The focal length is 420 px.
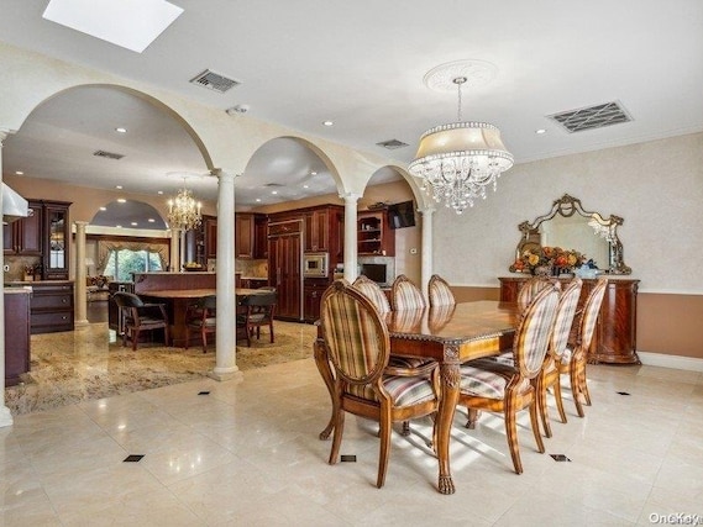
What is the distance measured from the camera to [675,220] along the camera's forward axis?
15.8ft

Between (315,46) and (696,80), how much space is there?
10.4 feet

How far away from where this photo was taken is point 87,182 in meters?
7.62

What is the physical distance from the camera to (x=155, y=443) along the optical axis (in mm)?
2659

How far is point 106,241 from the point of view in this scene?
49.8 ft

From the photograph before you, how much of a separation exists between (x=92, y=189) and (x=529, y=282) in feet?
26.2

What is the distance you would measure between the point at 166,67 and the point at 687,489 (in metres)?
4.32

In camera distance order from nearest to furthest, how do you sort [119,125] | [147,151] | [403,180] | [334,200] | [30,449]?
1. [30,449]
2. [119,125]
3. [147,151]
4. [403,180]
5. [334,200]

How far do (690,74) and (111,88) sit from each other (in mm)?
4798

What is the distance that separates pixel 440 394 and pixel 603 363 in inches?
143

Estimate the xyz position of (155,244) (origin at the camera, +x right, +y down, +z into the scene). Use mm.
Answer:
(-7781, -732, 16521)

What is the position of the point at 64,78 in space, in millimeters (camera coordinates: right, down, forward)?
(-2208, -1427, 3205)

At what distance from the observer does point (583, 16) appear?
2.68m

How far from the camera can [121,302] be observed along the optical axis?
552 centimetres

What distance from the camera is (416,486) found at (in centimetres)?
216

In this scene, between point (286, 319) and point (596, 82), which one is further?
point (286, 319)

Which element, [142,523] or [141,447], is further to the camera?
[141,447]

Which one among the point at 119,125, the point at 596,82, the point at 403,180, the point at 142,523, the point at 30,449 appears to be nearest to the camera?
the point at 142,523

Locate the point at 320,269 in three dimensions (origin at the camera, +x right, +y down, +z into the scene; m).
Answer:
(-0.61, 0.12, 8.25)

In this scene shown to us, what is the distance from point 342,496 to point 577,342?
2249 millimetres

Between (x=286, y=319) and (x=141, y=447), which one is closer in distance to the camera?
(x=141, y=447)

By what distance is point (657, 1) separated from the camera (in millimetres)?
2529

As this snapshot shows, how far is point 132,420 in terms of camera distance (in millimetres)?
3053
